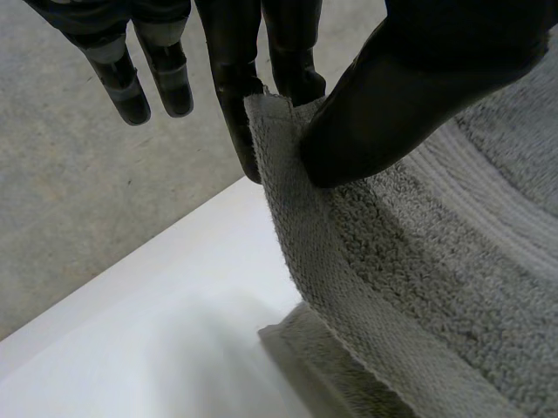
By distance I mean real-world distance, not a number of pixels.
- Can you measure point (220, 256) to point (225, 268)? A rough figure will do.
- Approximately 3cm
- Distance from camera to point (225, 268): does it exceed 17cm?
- Yes
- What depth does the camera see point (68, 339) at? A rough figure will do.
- Approximately 41cm
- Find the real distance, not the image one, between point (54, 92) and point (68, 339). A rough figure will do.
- Approximately 34cm
